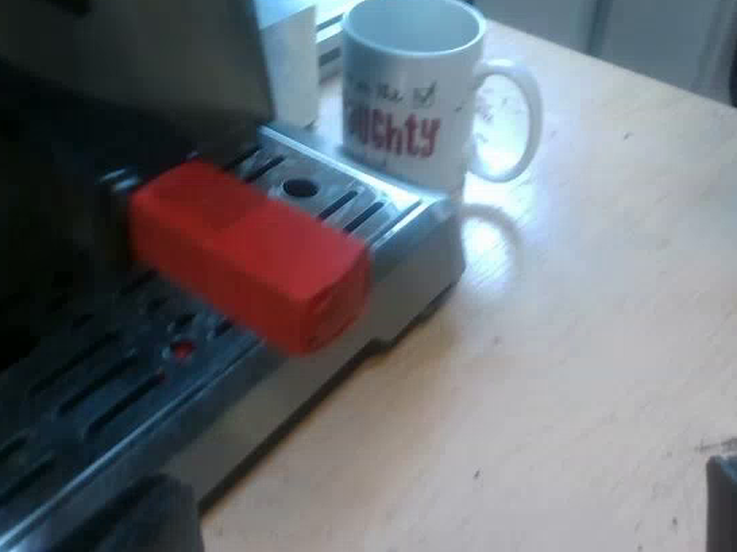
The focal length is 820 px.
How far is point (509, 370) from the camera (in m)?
0.39
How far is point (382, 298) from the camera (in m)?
0.37
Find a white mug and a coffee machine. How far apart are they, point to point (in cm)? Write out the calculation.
White mug: pixel (416, 70), depth: about 40.1 cm
Coffee machine: pixel (126, 348), depth: about 31.0 cm
Gap in the image plane: about 17.2 cm
Depth gap = 40.1 - 31.0 = 9.1 cm
Distance = sqrt(gap in the image plane^2 + depth gap^2) = sqrt(17.2^2 + 9.1^2) = 19.5 cm
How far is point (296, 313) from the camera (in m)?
0.14
